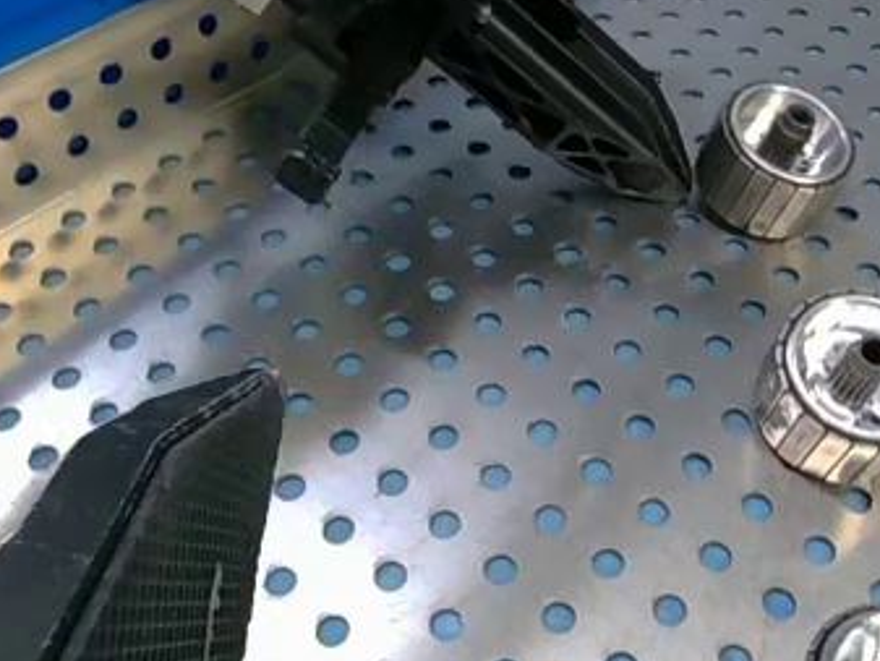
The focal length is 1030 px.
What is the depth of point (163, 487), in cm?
7.4
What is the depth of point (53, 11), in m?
0.24
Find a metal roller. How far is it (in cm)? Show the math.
Position in the image: (774, 163)
Edges: (731, 225), (812, 97)
Size in the image = √((812 − 731)² + (225 − 97)²) = 151 px
True size ≈ 3.9 cm
Distance from the camera = focal length × true size ÷ size in the image = 1030 × 3.9 ÷ 151 = 26.6 cm
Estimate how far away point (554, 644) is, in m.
0.19
